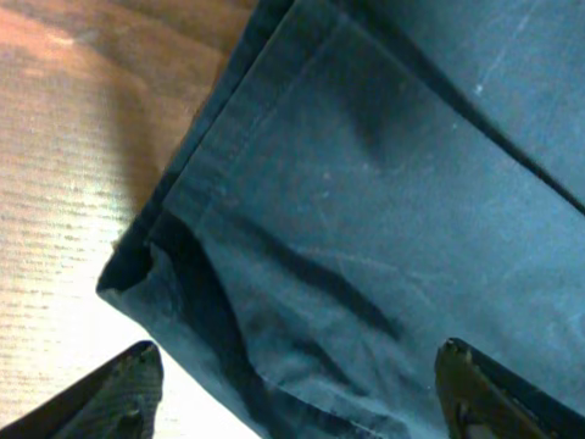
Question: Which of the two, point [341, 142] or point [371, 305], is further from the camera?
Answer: point [371, 305]

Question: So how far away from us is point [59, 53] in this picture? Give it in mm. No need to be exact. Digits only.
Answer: 115

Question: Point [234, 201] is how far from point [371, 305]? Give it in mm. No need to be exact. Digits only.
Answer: 71

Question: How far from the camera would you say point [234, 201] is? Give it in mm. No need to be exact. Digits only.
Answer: 138

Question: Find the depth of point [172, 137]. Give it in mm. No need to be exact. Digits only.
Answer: 128

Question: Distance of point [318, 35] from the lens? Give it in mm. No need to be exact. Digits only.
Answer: 127

